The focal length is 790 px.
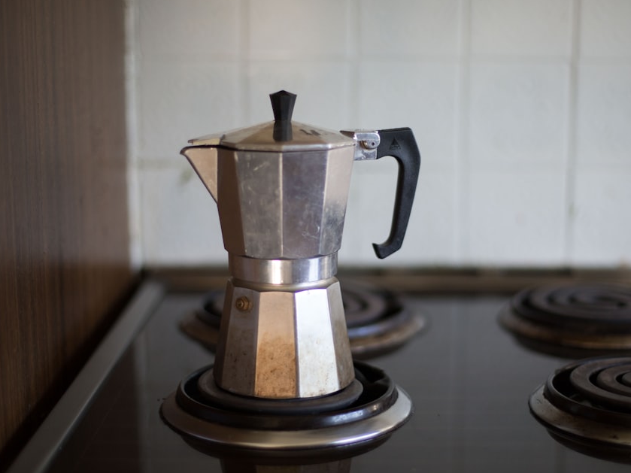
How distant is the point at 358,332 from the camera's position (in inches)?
33.1

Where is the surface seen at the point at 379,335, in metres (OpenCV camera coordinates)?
(0.07, 0.11, 0.85)

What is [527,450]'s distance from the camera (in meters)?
0.59

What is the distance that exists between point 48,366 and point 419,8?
25.1 inches

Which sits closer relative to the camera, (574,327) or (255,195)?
(255,195)

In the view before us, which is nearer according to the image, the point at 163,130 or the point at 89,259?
the point at 89,259

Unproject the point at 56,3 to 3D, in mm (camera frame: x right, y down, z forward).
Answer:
(-231, -208, 702)

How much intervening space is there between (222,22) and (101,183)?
11.0 inches

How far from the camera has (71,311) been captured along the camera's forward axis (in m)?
0.75

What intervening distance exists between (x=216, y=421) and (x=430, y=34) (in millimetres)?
616

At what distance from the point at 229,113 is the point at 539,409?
1.87ft

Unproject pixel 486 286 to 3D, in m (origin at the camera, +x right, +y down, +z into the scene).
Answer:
(0.23, 0.07, 1.07)

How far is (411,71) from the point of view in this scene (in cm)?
102

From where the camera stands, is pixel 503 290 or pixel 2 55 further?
pixel 503 290

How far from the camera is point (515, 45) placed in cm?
102

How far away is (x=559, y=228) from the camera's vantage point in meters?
1.07

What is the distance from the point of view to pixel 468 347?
0.84 meters

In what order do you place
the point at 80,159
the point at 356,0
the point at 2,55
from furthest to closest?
the point at 356,0 → the point at 80,159 → the point at 2,55

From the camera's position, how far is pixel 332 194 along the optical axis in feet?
1.99

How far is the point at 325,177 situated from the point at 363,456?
0.68 ft

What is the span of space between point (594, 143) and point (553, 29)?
16cm

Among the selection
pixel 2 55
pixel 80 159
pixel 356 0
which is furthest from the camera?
pixel 356 0

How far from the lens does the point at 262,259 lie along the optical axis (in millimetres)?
609
